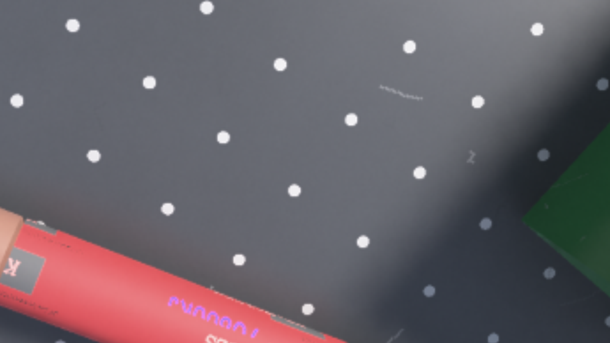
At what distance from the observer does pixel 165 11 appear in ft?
0.533

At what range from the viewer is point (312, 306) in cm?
18.4

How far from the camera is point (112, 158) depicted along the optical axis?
0.551 ft

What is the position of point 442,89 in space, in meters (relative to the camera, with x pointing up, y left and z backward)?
(0.018, -0.029, -0.177)

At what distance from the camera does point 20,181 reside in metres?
0.166

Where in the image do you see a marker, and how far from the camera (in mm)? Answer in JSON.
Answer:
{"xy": [174, 320], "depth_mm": 161}

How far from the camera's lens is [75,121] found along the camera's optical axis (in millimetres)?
165

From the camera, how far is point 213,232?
17.6cm

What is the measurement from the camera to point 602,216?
0.167m

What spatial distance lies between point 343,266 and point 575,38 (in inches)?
2.74

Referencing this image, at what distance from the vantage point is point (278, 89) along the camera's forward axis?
6.72 inches

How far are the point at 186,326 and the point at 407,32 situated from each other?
0.248ft

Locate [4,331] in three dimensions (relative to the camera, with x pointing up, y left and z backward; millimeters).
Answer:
(-35, 65, -173)
